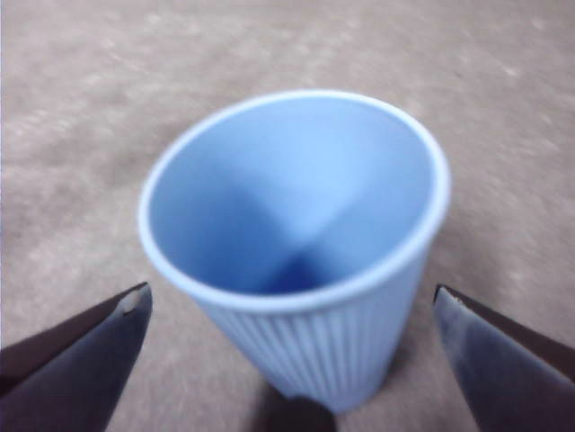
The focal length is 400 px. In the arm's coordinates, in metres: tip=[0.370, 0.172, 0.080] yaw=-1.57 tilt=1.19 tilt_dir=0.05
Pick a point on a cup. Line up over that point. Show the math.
Cup: at (292, 211)
Going straight down, the gripper lands at: (308, 381)
Error right in the picture ≈ -0.001 m
Error up in the picture ≈ 0.035 m
Picture right, in the arm's axes = (cos(yaw), sin(yaw)) = (cos(-1.57), sin(-1.57)) = (0.001, -1.000)
Picture up, in the arm's axes = (-sin(yaw), cos(yaw)) = (1.000, 0.001)
Move = error right × picture right + error up × picture up = -0.001 × (0.001, -1.000) + 0.035 × (1.000, 0.001) = (0.035, 0.001) m
Target = tip + move = (0.370, 0.172) + (0.035, 0.001) = (0.405, 0.173) m
Distance to move = √(0.035² + 0.001²) = 0.035 m
Lined up to begin with (within 0.02 m)? 0.035 ≥ 0.02, so no
